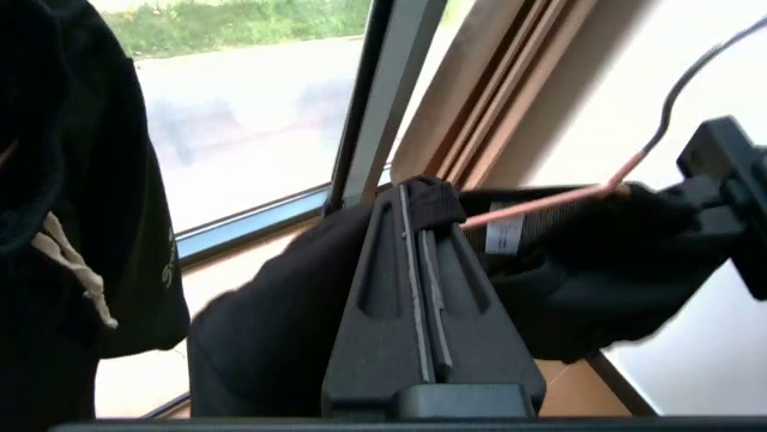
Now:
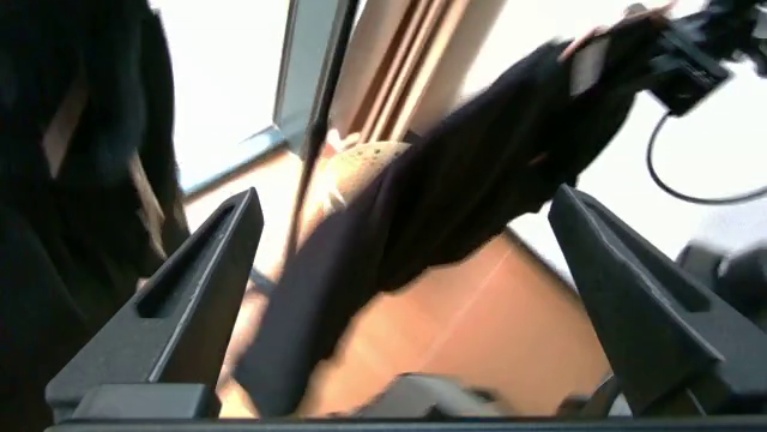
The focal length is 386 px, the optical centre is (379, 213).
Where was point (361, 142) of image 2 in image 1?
hidden
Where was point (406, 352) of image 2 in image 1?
out of view
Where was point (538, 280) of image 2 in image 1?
[612, 399]
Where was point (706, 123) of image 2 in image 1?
out of view
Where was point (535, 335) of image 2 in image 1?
out of view
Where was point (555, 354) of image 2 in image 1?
out of view
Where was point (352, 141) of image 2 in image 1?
hidden
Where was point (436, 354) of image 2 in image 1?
out of view
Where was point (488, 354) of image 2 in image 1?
out of view
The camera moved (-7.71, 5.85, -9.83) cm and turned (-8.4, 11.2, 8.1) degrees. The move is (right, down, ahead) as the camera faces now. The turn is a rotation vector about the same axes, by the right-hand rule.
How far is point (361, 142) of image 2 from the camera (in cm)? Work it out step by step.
Match in image 1: hidden, so can't triangulate
Depth by eye ≈ 151.1 cm
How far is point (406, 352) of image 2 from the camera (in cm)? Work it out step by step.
Match in image 1: out of view, so can't triangulate
Depth by eye ≈ 134.4 cm
